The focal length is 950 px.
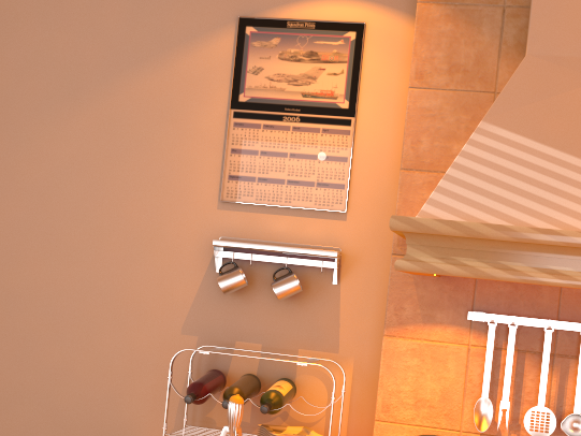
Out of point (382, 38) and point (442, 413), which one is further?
point (382, 38)

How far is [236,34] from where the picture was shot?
3143mm

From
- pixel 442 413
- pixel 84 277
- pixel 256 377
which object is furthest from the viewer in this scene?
pixel 84 277

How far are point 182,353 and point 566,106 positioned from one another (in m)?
1.45

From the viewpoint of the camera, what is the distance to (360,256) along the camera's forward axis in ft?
9.88

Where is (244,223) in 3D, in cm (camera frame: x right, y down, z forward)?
(-15, 2, 310)

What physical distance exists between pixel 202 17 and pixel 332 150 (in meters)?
0.62

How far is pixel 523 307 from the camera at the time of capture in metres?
2.75

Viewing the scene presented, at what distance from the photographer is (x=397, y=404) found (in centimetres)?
280

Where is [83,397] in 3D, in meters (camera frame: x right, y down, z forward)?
(-0.69, 0.60, 3.17)

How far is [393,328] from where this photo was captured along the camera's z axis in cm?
283

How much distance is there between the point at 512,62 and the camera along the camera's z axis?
9.23 ft

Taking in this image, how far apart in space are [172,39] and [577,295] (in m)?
1.54

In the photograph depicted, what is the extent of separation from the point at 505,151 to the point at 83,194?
1.48m

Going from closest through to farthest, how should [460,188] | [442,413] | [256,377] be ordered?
[460,188] → [442,413] → [256,377]

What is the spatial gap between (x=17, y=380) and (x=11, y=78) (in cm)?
103

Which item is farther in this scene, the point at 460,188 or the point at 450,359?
the point at 450,359

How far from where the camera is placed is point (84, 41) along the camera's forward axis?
10.7 feet

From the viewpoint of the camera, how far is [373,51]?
3055mm

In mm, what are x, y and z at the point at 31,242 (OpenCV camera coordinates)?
(-878, 83, 3247)

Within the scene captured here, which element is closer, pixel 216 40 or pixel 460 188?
pixel 460 188

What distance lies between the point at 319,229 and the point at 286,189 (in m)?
0.17

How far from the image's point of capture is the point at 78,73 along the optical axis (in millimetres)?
3257
